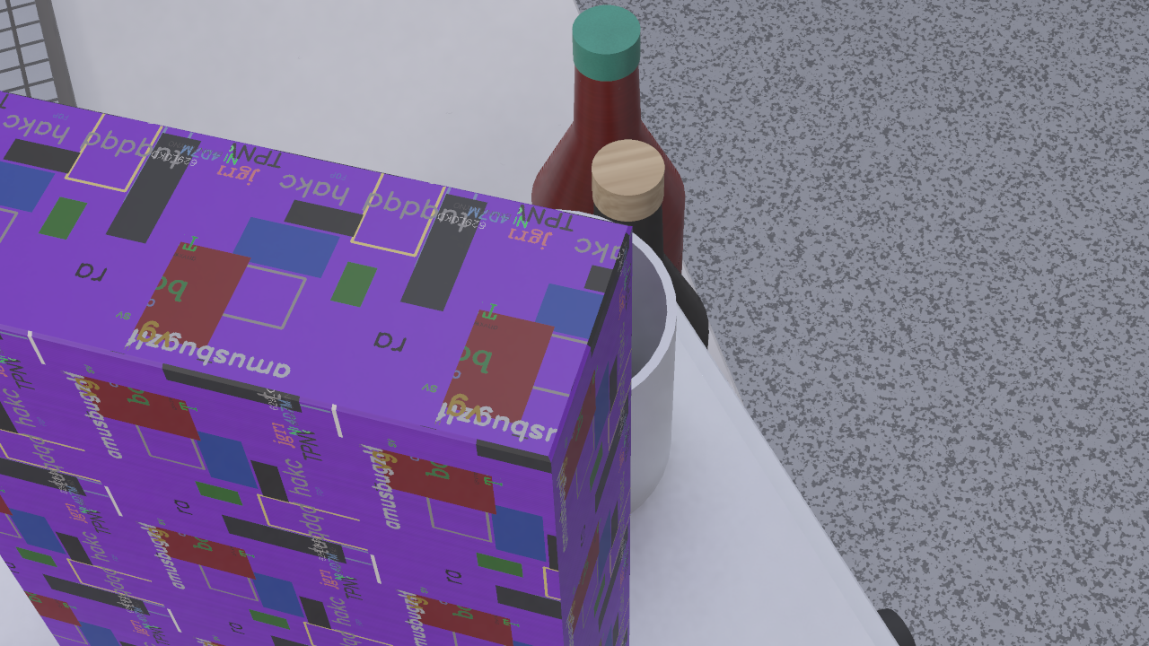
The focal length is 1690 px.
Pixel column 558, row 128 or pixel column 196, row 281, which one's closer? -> pixel column 196, row 281
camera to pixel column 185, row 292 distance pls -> 34.9 centimeters
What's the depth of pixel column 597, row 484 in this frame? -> 39.0 centimeters
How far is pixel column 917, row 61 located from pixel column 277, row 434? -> 180.1 centimeters
